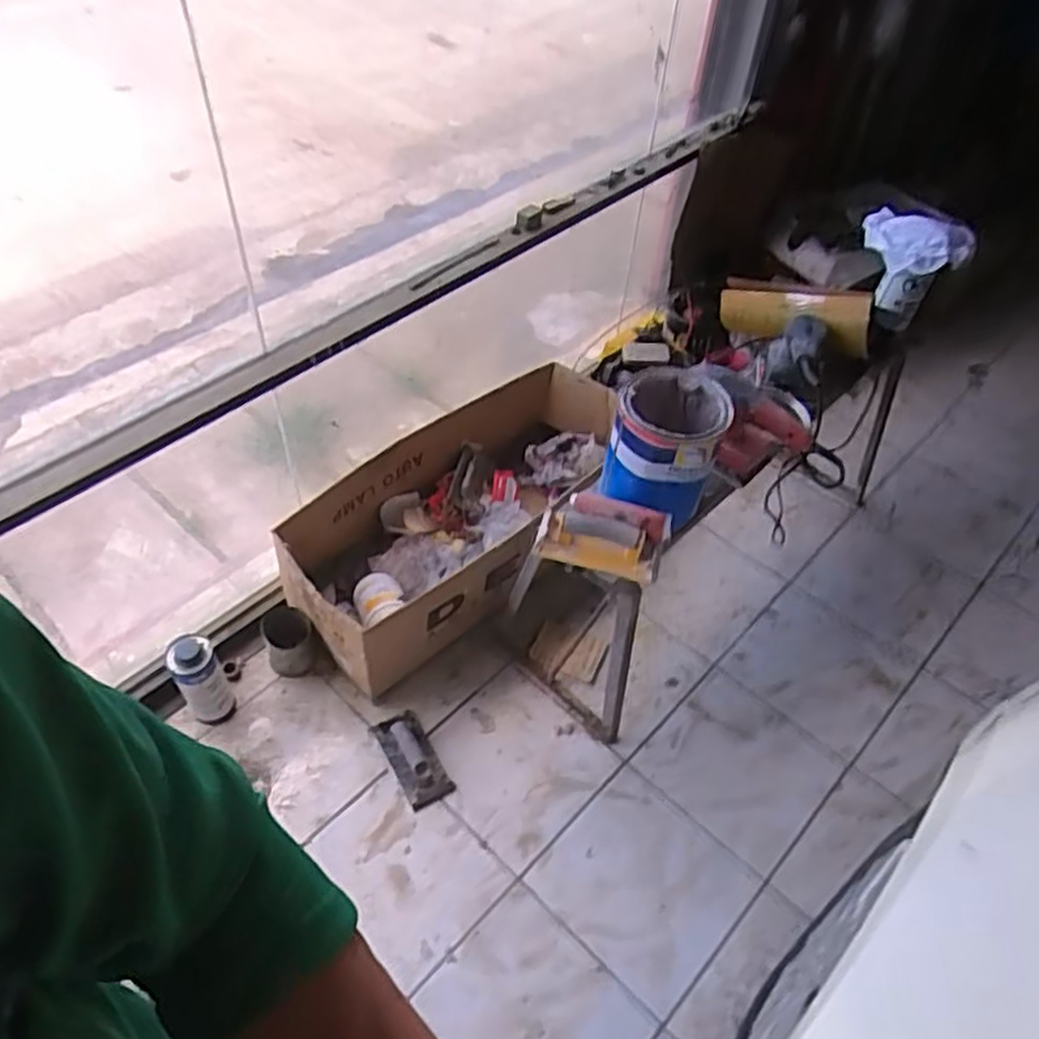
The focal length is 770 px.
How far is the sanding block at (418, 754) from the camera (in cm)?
145.3
